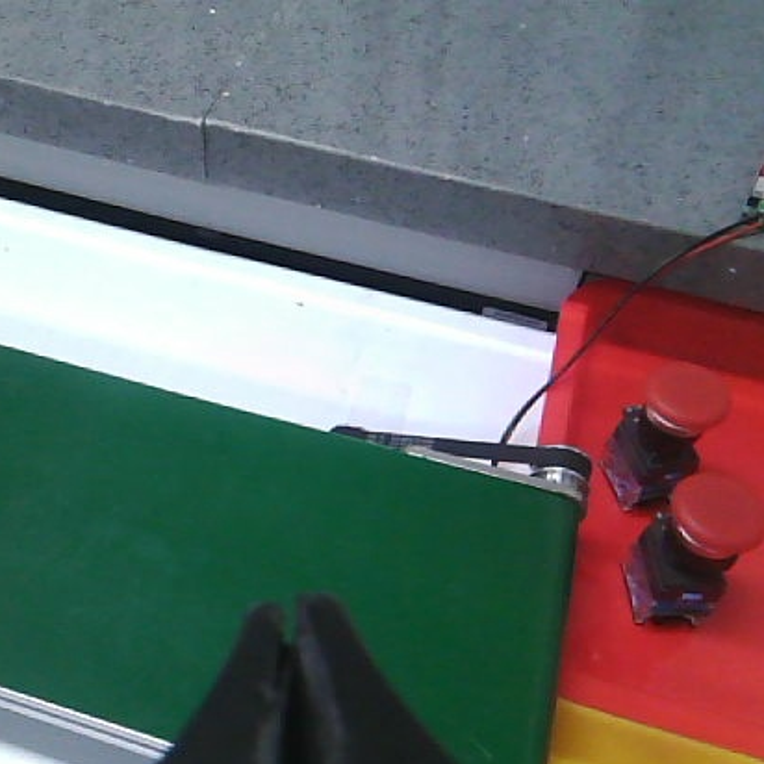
- Does the red button at (722,520) lie closer than 20 cm to the tips of the claw?
= no
